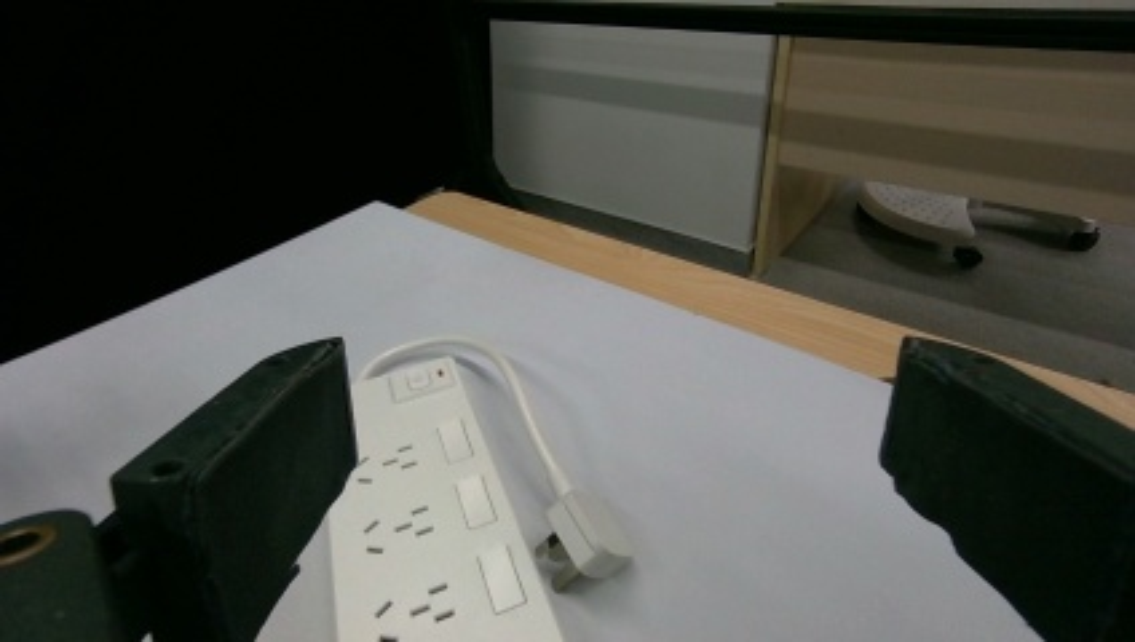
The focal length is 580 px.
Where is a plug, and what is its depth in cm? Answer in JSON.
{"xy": [584, 544], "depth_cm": 25.1}
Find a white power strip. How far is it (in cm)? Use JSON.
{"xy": [434, 573], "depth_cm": 25.4}
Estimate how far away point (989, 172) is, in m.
1.218
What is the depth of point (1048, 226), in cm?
172.8
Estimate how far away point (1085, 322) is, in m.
1.392
